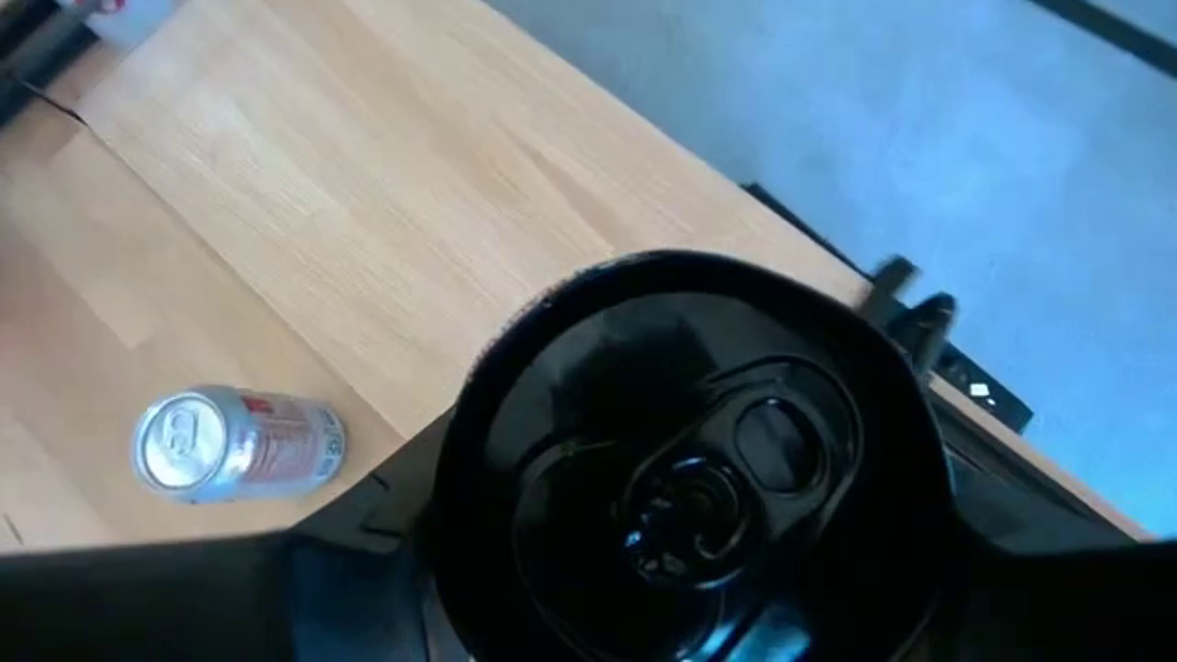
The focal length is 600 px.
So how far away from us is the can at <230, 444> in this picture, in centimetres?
31.2 centimetres

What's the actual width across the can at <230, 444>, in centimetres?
6.1 centimetres

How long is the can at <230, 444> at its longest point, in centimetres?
12.7 centimetres

